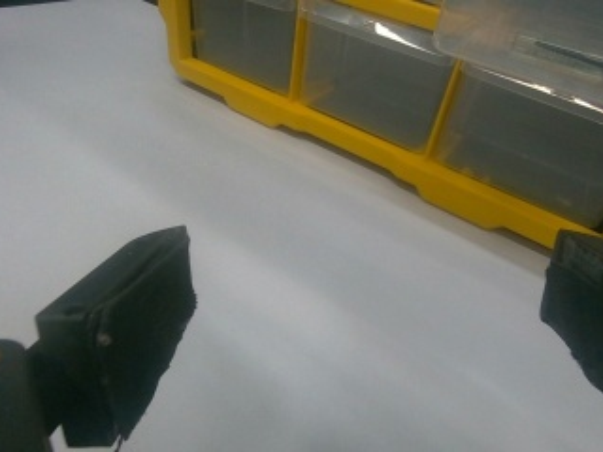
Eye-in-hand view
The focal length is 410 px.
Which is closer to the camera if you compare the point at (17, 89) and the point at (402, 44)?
point at (402, 44)
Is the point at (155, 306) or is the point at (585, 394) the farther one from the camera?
point at (585, 394)
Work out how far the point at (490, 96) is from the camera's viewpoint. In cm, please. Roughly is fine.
24
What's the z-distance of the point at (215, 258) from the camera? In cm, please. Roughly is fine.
23
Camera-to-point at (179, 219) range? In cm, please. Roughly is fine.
25
